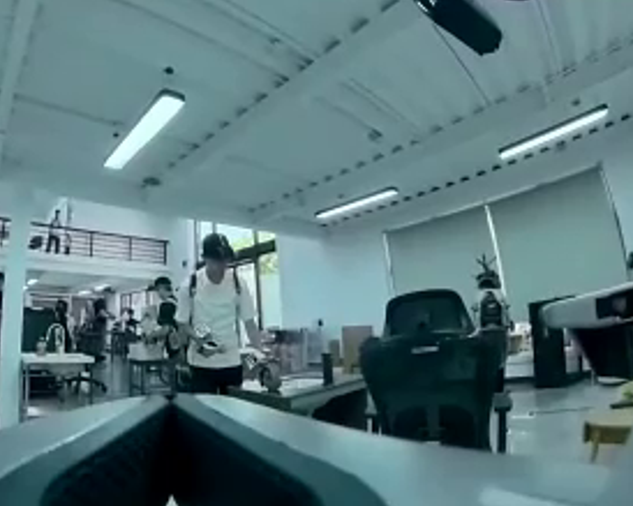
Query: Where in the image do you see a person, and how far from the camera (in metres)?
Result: (216,313), 2.2 m
